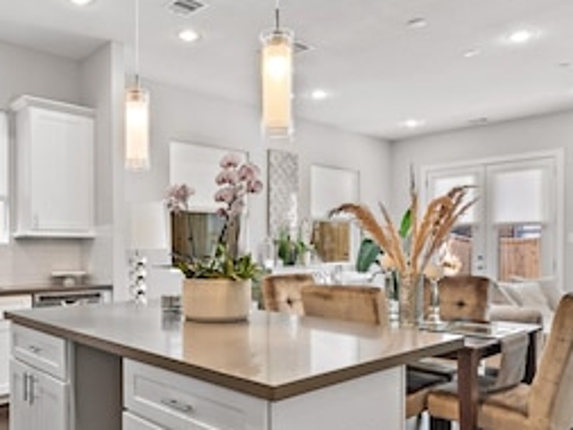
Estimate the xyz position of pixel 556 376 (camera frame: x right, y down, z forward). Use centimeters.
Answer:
(110, 68, 234)

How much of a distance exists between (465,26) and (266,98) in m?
2.95

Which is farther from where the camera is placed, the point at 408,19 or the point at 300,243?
the point at 300,243

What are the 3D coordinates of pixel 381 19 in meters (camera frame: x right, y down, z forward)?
(0.67, -1.45, 4.10)

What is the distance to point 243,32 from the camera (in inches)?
168

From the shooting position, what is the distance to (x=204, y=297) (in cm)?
216

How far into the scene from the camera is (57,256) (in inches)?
180

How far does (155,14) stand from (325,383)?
11.0ft

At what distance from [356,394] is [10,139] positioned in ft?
13.1

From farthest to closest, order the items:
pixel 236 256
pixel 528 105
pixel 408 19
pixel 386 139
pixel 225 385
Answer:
pixel 386 139 → pixel 528 105 → pixel 408 19 → pixel 236 256 → pixel 225 385

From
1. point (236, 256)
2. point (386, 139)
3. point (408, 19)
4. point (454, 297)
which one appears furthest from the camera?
point (386, 139)

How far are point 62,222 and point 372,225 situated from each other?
2.74 meters

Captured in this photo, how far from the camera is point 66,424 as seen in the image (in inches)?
78.3

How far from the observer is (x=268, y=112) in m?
1.98

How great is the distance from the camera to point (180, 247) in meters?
5.67

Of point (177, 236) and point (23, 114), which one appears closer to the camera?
point (23, 114)

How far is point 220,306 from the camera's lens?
84.6 inches

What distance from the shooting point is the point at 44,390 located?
212cm

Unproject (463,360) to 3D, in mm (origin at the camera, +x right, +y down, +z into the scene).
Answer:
(774, 666, 2480)

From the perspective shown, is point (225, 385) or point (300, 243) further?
point (300, 243)

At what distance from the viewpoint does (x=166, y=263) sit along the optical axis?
5.20m

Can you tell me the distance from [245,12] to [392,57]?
165 centimetres

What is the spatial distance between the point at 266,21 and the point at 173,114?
6.20ft
